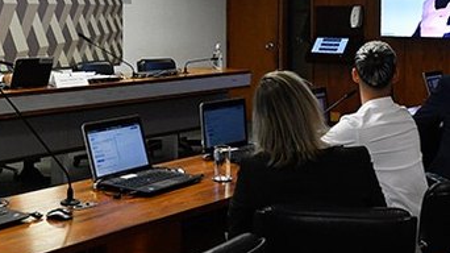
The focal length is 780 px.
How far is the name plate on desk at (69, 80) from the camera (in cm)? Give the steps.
Opposite edges: (51, 76), (93, 76)
Real size ≈ 33.0 cm
Size in pixels = 93 − 51 = 42 px
Depth = focal length × real size ÷ size in pixels = 780 × 33.0 ÷ 42 = 612.9 cm
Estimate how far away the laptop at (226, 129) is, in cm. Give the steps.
Opposite edges: (211, 101), (211, 154)
Real size ≈ 27.8 cm
Size in pixels = 154 − 101 = 53 px
Depth = focal length × real size ÷ size in pixels = 780 × 27.8 ÷ 53 = 409.1 cm
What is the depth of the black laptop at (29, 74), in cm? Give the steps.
Opposite edges: (11, 73), (51, 73)
Real size ≈ 29.9 cm
Size in pixels = 51 − 11 = 40 px
Depth = focal length × real size ÷ size in pixels = 780 × 29.9 ÷ 40 = 583.0 cm
